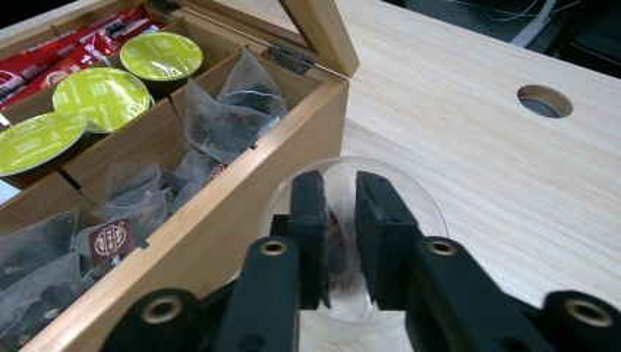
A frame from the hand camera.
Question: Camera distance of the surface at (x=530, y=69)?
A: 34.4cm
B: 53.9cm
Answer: A: 34.4cm

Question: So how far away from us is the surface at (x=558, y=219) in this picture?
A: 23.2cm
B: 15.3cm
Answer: A: 23.2cm

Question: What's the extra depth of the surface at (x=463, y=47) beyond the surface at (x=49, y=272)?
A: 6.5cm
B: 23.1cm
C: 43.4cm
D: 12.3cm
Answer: B: 23.1cm

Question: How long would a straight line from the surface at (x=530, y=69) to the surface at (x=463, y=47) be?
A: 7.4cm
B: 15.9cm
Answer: A: 7.4cm

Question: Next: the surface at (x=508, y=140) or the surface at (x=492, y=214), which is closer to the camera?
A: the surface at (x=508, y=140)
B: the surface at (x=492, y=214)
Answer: B: the surface at (x=492, y=214)

